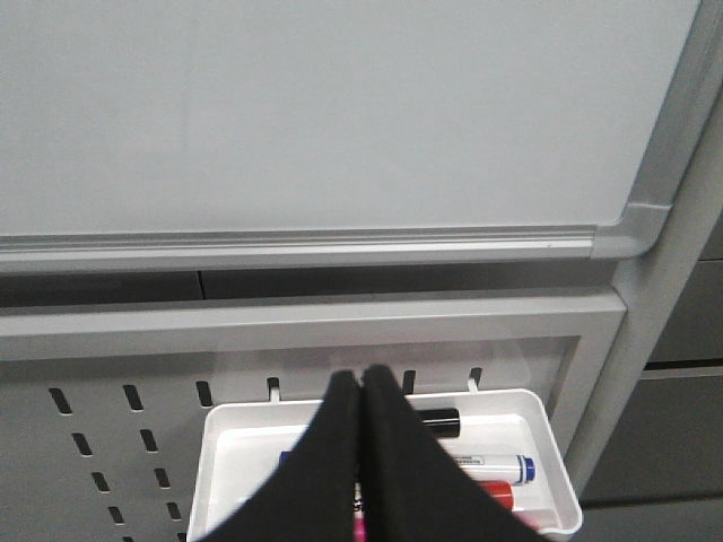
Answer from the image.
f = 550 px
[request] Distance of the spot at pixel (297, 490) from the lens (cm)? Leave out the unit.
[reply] 7.1
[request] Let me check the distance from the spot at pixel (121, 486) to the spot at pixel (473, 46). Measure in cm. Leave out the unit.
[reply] 36.6
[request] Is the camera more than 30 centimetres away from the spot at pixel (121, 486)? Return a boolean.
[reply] true
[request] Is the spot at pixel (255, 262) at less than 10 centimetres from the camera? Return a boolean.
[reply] false
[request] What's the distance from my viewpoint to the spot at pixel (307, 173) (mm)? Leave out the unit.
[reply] 245
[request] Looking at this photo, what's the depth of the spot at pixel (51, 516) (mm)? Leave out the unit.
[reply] 405
